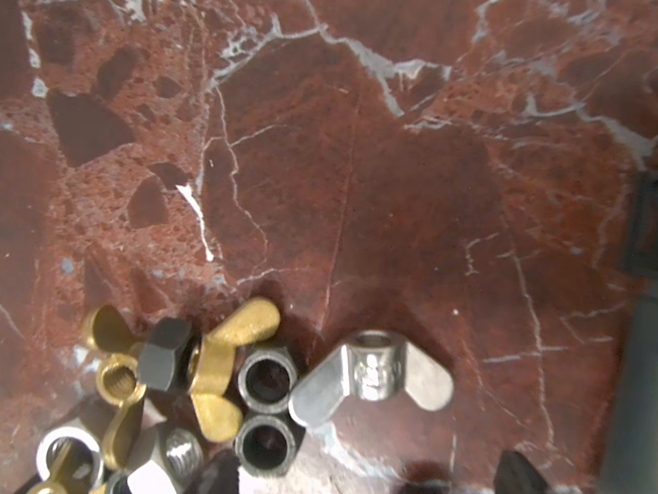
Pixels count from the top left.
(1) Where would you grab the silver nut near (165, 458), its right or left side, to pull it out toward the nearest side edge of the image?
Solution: left
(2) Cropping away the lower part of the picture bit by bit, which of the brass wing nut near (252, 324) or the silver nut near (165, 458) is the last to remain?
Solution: the brass wing nut
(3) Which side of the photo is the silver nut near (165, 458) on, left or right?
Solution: left
